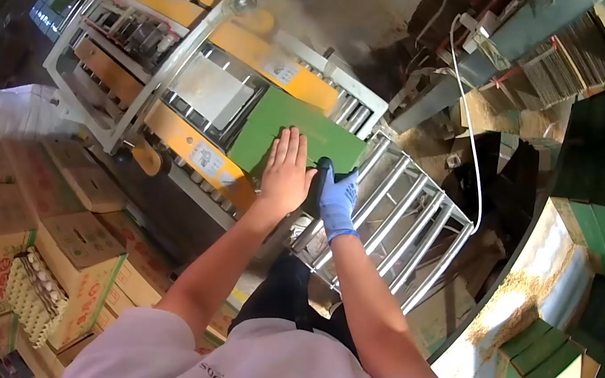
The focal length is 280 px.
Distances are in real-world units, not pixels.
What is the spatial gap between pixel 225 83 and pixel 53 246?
88.2 centimetres

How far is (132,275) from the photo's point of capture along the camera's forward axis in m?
1.003

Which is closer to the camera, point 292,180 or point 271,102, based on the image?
point 292,180

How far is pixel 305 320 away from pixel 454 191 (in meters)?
1.148

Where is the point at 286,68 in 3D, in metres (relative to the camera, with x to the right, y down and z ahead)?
(-0.031, -0.272, 0.581)

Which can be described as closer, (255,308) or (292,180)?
(292,180)

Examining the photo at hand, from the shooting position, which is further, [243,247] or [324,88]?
[324,88]

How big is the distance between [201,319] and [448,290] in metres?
1.051

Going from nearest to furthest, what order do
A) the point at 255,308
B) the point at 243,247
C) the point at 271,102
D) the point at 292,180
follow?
the point at 243,247 → the point at 292,180 → the point at 271,102 → the point at 255,308

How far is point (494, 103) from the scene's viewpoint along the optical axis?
2.509 feet

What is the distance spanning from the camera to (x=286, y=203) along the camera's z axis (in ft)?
1.659

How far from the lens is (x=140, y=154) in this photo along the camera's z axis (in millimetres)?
594

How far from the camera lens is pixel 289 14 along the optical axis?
1.416 metres

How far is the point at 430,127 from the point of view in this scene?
1.331 meters

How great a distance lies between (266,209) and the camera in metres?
0.485

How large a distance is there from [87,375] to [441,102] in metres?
1.129

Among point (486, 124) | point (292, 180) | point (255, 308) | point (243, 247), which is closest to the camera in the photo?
point (243, 247)

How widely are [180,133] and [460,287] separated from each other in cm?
121.2

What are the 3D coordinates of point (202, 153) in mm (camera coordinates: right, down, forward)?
(-228, -82, 598)

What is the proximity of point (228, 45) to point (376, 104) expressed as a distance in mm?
396

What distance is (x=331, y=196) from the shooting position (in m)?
0.515

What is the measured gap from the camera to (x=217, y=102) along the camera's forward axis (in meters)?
0.582

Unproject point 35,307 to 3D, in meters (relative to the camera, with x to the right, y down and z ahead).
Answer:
(-0.947, 0.447, 0.563)
